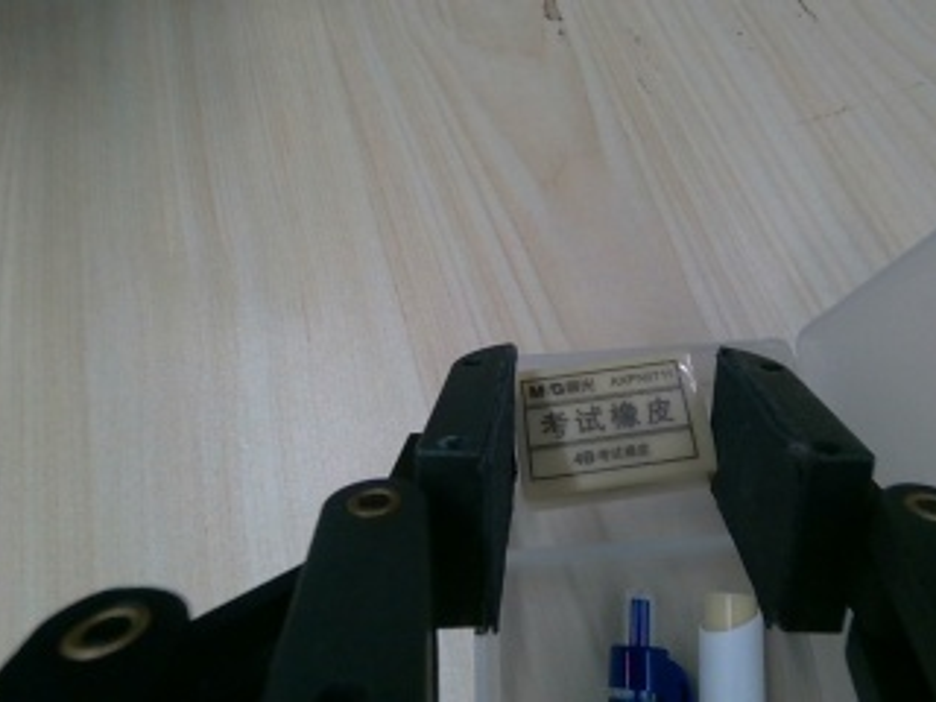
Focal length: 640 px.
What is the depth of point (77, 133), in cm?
19.9
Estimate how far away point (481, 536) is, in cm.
7.1
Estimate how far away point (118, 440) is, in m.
0.157
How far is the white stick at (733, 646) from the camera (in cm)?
12.6
